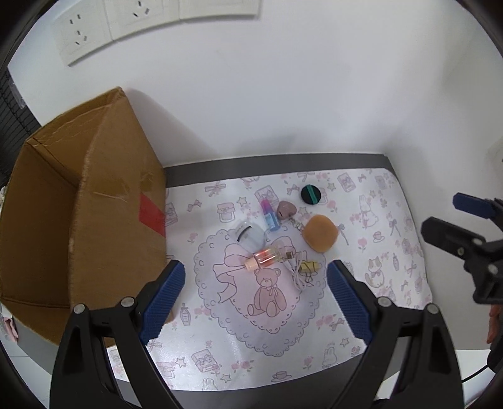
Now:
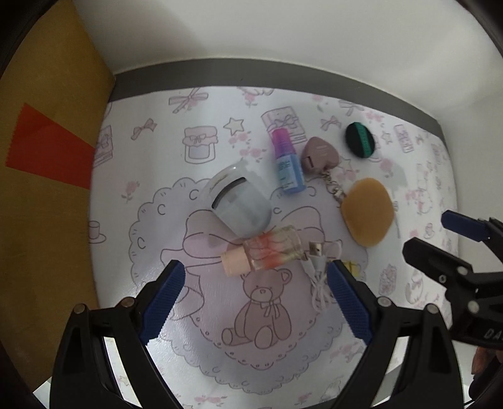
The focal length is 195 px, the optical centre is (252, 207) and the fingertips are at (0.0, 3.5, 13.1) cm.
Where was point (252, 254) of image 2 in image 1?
[258, 261]
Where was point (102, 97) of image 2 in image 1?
[163, 184]
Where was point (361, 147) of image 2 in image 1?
[310, 199]
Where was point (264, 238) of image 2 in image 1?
[262, 253]
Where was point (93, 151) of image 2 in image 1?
[164, 216]
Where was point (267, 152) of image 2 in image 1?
[259, 212]
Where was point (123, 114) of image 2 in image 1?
[178, 196]
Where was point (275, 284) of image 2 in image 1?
[272, 276]
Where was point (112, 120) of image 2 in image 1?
[171, 199]
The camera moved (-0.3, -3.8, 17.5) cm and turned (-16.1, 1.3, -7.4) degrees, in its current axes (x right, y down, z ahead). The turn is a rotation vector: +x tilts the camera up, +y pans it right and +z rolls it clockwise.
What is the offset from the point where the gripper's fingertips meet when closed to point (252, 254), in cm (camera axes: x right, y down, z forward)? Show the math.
Match in image 1: (258, 261)
Lens distortion: small
Corrected for the turn = (258, 261) rotated by (16.1, -1.3, 7.4) degrees = (250, 205)
Shift in y = 205 - 254 = -49 px
Pixels from centre = 205 - 207 = -2 px
Depth = (focal length * move down - pixels from centre * move ahead) / shift = (195 * (-3.8) - (-2) * 17.5) / (-49) = (-741 - (-35)) / (-49) = -706 / (-49) = 14.4 cm
Right of the camera = (x - centre x) * depth / focal length = (252 - 252) * 14.4 / 195 = 0.0 cm
Down from the camera = (y - centre y) * depth / focal length = (254 - 207) * 14.4 / 195 = 3.5 cm
From the fingertips = (right, down, depth) - fingertips = (0.0, 3.5, 14.4) - (0.0, 3.5, 13.1) = (0.0, 0.0, 1.3) cm
Between the fingers? maybe
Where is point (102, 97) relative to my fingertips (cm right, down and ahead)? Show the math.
Match in image 1: (163, 184)
Lens distortion: too large to triangulate
Depth by eye: about 13.4 cm
Right of the camera: about -15.9 cm
Down from the camera: about -11.7 cm
From the fingertips = (right, down, depth) - fingertips = (-15.9, -11.7, 13.4) - (0.0, 3.5, 13.1) = (-15.9, -15.2, 0.3) cm
Between the fingers? no
